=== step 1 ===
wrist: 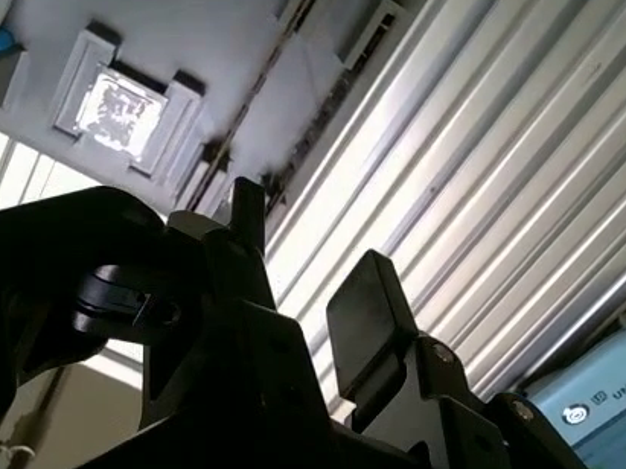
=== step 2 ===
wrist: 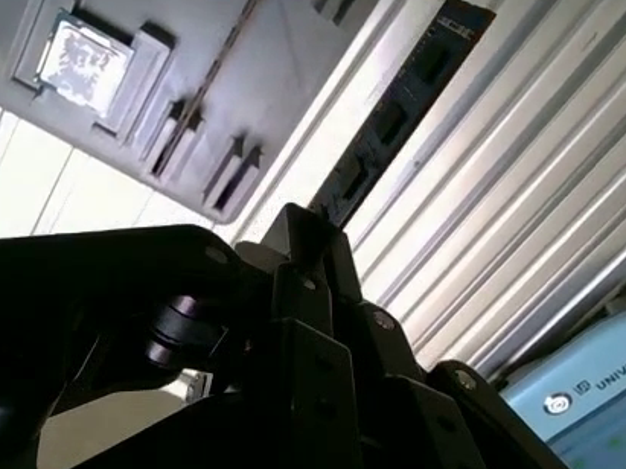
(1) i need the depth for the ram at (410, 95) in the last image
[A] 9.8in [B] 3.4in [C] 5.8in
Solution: C
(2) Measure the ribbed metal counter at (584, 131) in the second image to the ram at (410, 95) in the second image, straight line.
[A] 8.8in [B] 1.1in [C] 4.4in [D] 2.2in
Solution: A
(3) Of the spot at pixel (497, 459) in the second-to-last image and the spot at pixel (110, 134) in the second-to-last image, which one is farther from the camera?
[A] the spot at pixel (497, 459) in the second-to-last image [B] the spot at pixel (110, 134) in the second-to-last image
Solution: B
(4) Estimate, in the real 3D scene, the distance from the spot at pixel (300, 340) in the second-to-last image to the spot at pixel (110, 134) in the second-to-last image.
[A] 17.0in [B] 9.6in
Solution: B
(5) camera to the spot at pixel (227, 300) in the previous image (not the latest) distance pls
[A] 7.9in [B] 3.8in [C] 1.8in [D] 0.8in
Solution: B
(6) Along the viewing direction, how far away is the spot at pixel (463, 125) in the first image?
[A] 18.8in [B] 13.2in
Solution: B
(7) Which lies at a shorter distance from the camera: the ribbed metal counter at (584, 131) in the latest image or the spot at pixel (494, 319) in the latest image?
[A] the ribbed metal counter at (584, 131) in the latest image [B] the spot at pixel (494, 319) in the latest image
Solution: A
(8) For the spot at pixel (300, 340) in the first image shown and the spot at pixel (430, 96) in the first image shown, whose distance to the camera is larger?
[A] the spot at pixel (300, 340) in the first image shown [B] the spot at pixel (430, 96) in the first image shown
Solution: B
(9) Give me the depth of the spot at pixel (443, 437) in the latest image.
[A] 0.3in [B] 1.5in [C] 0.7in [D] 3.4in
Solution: D
